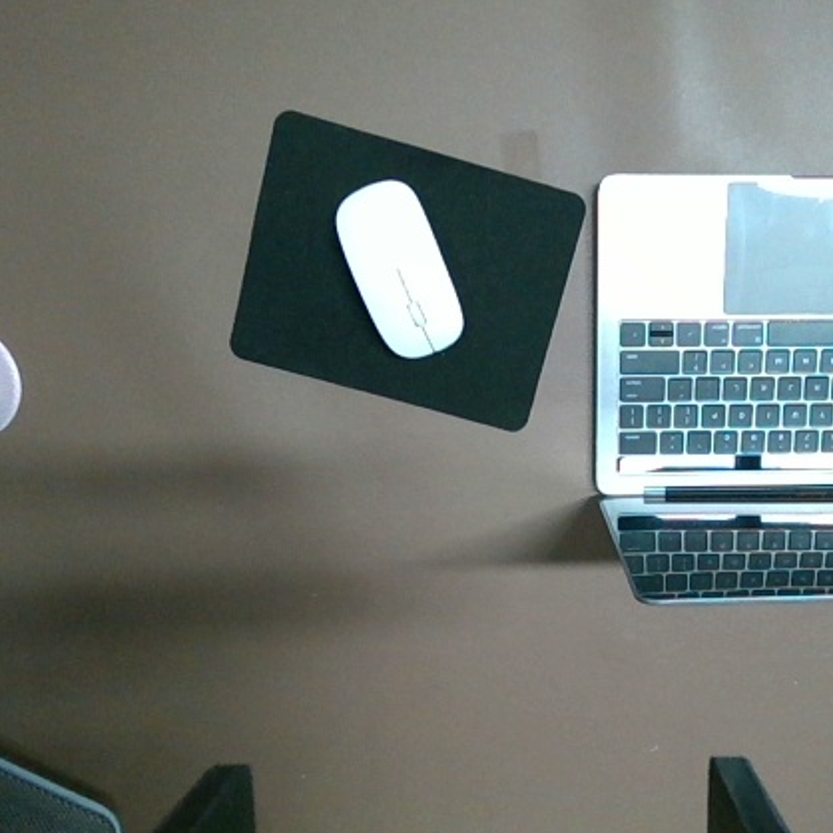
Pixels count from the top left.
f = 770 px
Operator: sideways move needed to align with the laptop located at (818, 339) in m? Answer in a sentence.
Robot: Taken left-right from the claw, the laptop is located 0.201 m to the right.
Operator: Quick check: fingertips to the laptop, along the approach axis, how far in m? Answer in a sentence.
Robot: The forward offset of the laptop from the gripper's fingertips along the gripper's axis is 0.367 m.
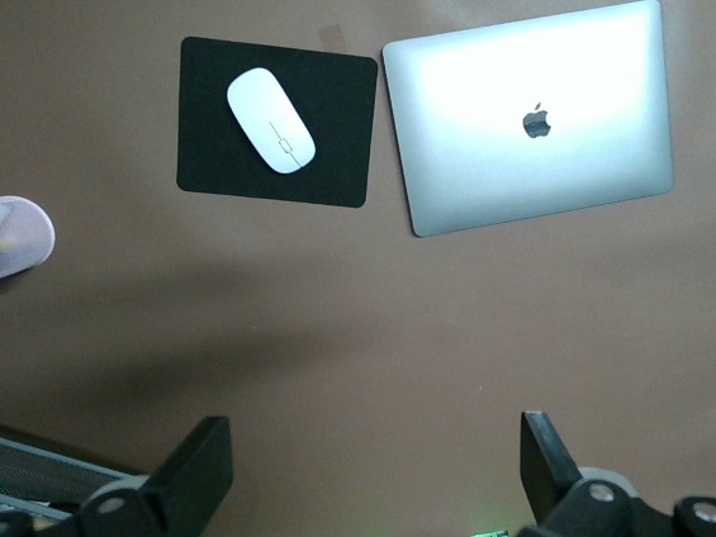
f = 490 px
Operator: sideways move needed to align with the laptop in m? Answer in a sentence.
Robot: Taken left-right from the claw, the laptop is located 0.149 m to the right.
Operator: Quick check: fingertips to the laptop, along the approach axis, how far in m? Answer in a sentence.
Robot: The forward offset of the laptop from the gripper's fingertips along the gripper's axis is 0.388 m.
